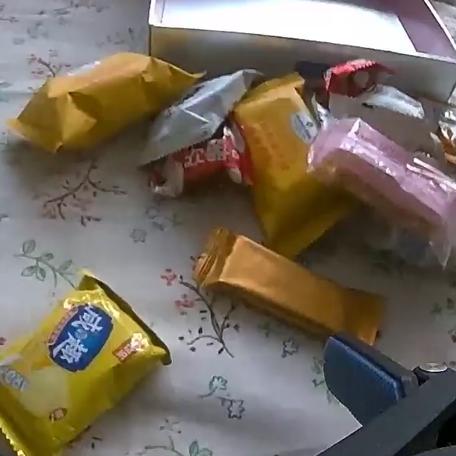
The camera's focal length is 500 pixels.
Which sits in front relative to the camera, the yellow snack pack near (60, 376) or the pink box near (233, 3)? the yellow snack pack
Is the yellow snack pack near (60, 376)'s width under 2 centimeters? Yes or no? no
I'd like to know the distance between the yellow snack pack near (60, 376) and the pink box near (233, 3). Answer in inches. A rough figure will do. 15 inches
